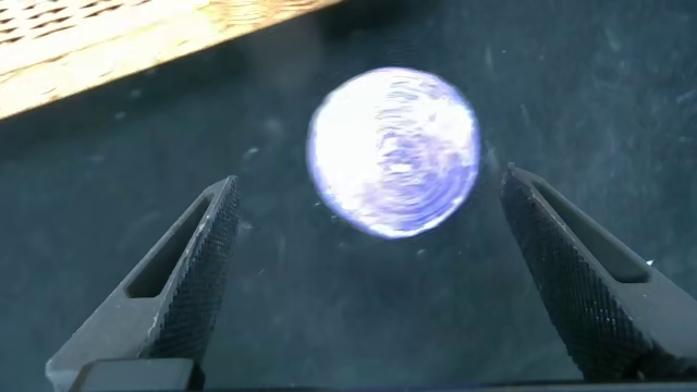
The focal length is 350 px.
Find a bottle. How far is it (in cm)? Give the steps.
Pixel: (394, 150)
Edges: (394, 68), (394, 237)
Span in pixels = 237 - 68 = 169 px
Actual span ≈ 6.2 cm
Distance = focal length * actual span / span in pixels = 350 * 6.2 / 169 = 12.8 cm
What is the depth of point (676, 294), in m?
0.072
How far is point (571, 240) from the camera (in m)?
0.086
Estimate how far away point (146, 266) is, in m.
0.081
